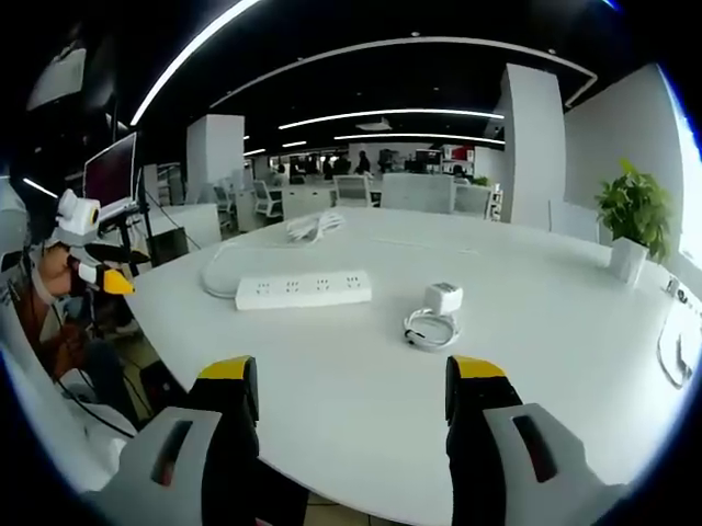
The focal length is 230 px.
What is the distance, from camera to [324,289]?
328mm

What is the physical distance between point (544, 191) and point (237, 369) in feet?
9.748

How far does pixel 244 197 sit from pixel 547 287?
13.201ft

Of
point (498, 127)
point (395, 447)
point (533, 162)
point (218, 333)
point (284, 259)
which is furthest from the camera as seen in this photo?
point (498, 127)

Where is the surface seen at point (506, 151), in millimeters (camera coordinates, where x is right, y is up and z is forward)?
(1994, 1403, 2266)

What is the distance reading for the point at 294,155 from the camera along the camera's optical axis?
494.5 centimetres

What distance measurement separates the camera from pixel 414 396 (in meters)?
0.181

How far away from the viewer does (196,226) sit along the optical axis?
1.779 m

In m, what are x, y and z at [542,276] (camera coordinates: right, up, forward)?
(0.432, -0.037, 0.394)

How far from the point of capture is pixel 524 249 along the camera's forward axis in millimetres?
578

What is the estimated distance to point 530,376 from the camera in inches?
6.79

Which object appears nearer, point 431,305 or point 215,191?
point 431,305

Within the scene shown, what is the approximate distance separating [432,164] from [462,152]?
75.0 centimetres

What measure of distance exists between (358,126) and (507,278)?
16.655 ft

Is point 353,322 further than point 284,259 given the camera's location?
No

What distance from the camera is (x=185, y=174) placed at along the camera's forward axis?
398.1 cm

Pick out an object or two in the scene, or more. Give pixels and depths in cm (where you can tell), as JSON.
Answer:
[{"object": "person", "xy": [55, 307]}, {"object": "power strip", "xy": [304, 289], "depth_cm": 32.7}, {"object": "white charger", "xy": [443, 297], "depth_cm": 28.1}, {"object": "plant", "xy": [634, 219]}]

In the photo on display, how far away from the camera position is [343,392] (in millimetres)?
189
